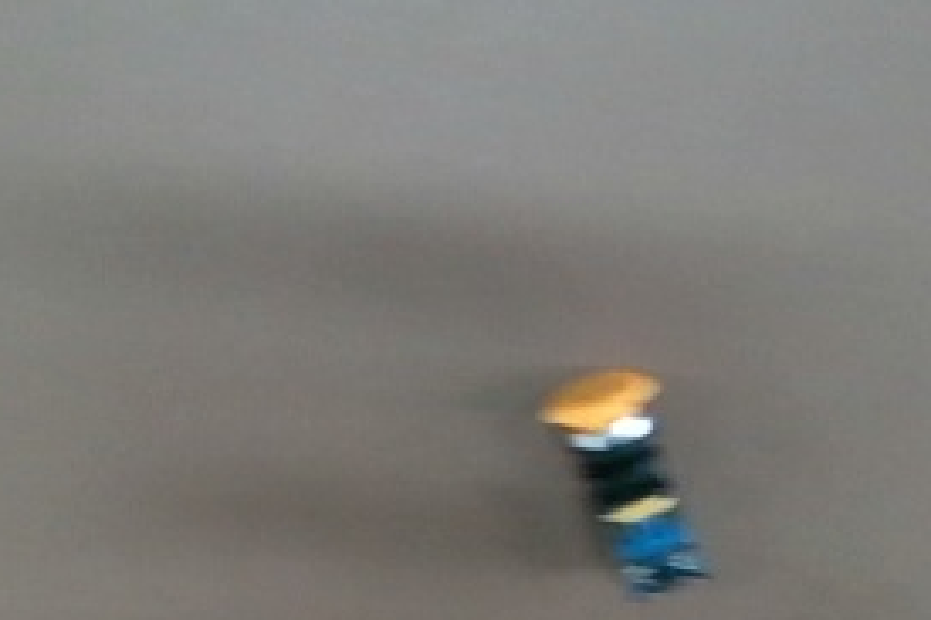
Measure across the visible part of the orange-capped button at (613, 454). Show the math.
Physical size ≈ 8.5 cm
Opposite edges: (591, 373), (651, 595)
Size in pixels = √((651 - 591)² + (595 - 373)²) = 230 px
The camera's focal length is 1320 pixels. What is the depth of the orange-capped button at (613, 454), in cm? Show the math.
Depth = focal length × physical size / size in pixels = 1320 × 8.5 / 230 = 48.8 cm
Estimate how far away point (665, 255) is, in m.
0.479
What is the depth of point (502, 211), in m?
0.474
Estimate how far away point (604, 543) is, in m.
0.513
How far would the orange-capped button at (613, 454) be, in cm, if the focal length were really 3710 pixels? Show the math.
Depth = focal length × physical size / size in pixels = 3710 × 8.5 / 230 = 137.1 cm
